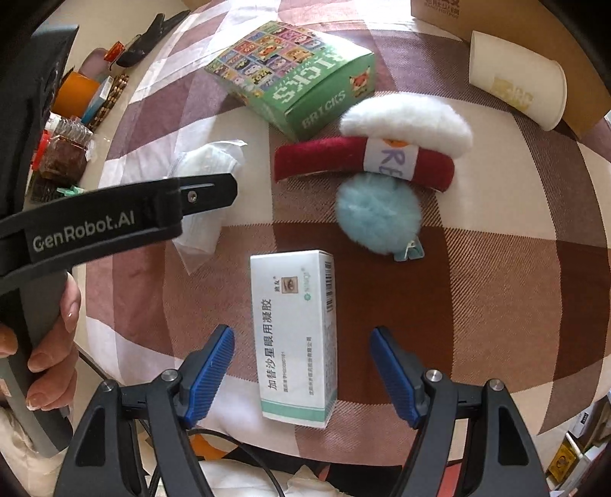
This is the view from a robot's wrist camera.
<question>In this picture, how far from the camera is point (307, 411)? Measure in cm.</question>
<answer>about 10.1 cm</answer>
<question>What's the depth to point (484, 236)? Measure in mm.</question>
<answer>about 109 mm</answer>
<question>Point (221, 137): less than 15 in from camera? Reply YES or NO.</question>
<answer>YES</answer>
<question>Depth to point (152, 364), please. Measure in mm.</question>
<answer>about 172 mm</answer>
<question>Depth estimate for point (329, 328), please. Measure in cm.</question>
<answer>about 11.5 cm</answer>
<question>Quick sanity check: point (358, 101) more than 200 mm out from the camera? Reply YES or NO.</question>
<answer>NO</answer>
